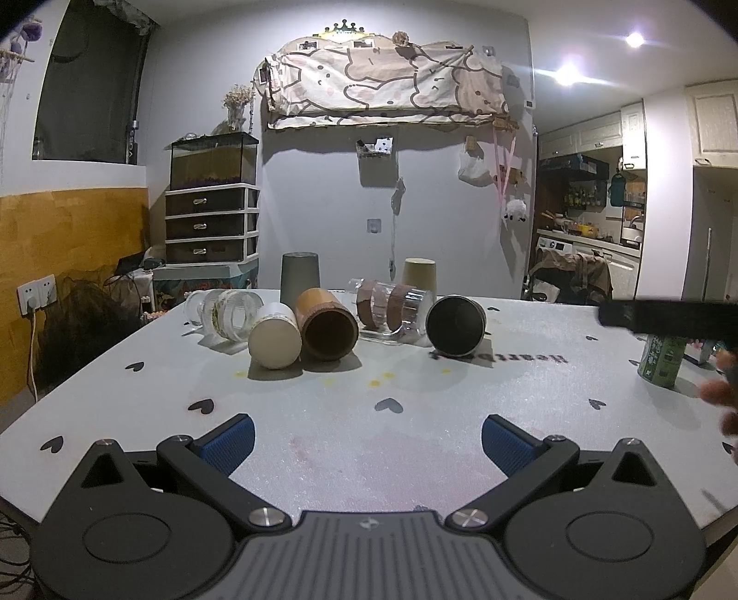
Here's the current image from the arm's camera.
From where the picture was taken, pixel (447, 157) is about 46.9 inches away.
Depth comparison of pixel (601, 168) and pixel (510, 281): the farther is pixel (601, 168).
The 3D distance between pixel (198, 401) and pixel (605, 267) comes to 64.0 inches.
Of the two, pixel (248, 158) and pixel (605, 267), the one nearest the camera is pixel (248, 158).
